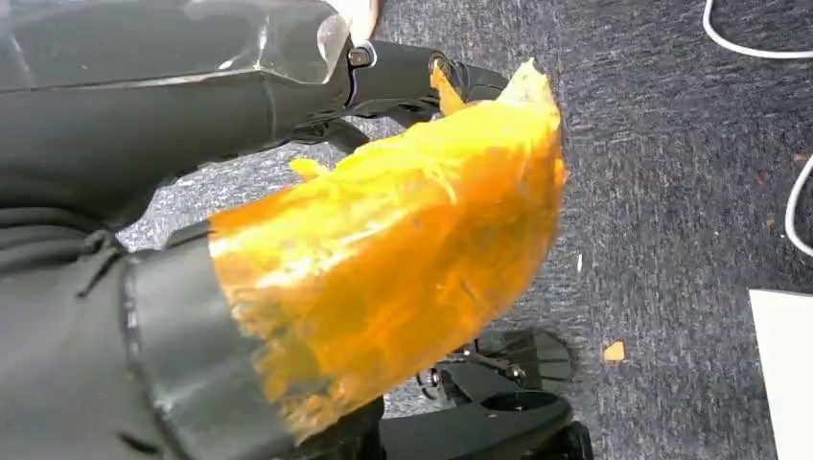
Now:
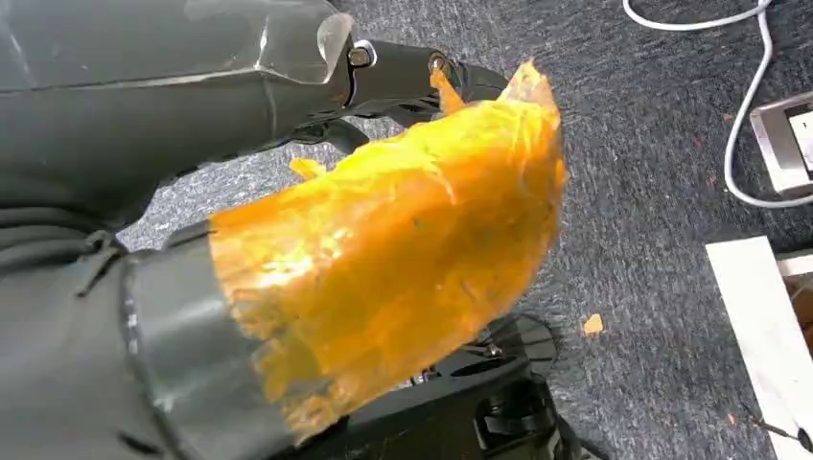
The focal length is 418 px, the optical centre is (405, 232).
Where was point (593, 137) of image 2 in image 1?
[646, 159]
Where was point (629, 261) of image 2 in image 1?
[663, 293]
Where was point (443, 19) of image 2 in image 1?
[503, 10]
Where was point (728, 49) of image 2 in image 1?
[811, 85]
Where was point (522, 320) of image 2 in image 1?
[541, 336]
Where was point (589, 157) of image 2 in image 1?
[637, 179]
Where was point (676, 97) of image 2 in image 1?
[744, 128]
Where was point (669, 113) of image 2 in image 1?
[734, 145]
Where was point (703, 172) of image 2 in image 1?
[760, 212]
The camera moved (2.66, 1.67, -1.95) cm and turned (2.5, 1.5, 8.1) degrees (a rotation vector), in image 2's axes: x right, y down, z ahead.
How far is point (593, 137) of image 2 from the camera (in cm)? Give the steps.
In image 1: (646, 159)
Lens distortion: small
Without the rotation = (646, 159) rotated by (-2.5, -1.5, -8.1) degrees = (619, 147)
Disparity in x = 619 − 593 = 26 px
Pixels from centre = 619 − 405 = 214 px
Depth = (focal length × move right − pixels from centre × move ahead) ÷ disparity = (418 × 2.66 − 214 × (-1.95)) ÷ 26 = (1111.88 − (-417.3)) ÷ 26 = 1529.18 ÷ 26 = 58.8 cm
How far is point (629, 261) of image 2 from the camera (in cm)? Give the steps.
In image 1: (663, 293)
Lens distortion: small
Without the rotation = (663, 293) rotated by (-2.5, -1.5, -8.1) degrees = (657, 275)
Disparity in x = 657 − 629 = 28 px
Pixels from centre = 657 − 405 = 252 px
Depth = (focal length × move right − pixels from centre × move ahead) ÷ disparity = (418 × 2.66 − 252 × (-1.95)) ÷ 28 = (1111.88 − (-491.4)) ÷ 28 = 1603.28 ÷ 28 = 57.3 cm
